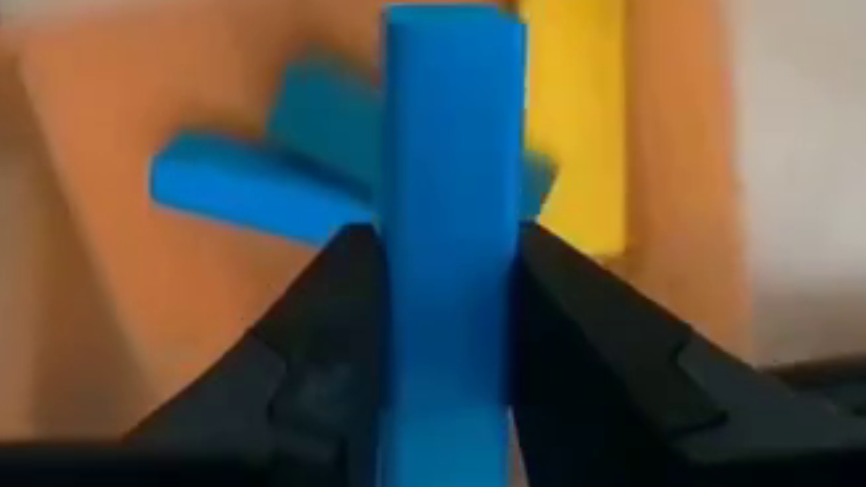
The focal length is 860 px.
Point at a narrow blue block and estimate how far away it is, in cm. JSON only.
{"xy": [221, 181], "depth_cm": 21.9}
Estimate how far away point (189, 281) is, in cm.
26.4
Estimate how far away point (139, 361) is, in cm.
27.5
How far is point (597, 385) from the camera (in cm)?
7.2
